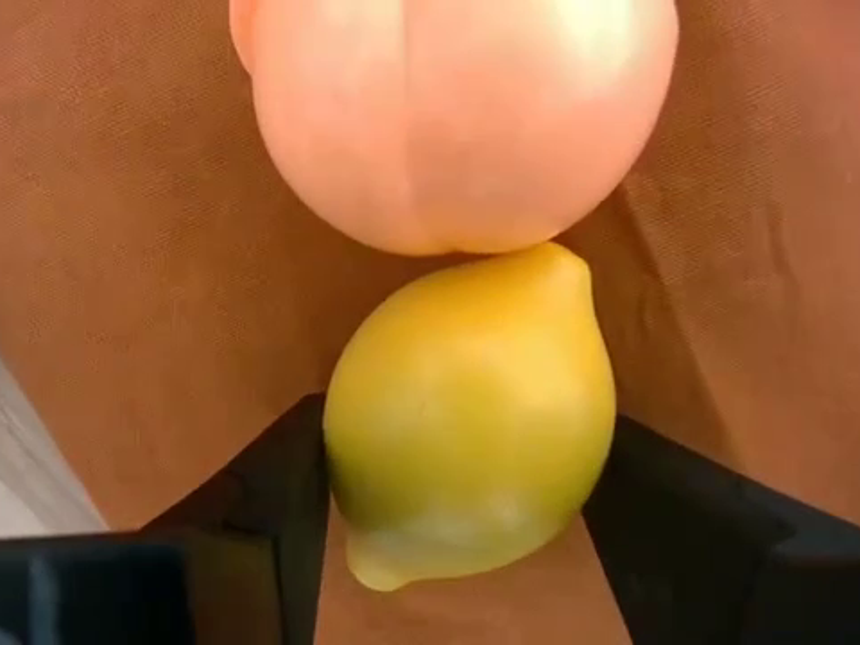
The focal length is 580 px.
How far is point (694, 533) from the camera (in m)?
0.07
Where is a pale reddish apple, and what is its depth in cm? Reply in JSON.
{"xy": [452, 108], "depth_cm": 6.5}
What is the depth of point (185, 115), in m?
0.10
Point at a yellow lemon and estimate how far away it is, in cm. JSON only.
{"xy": [466, 421], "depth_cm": 7.9}
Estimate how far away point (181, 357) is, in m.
0.11
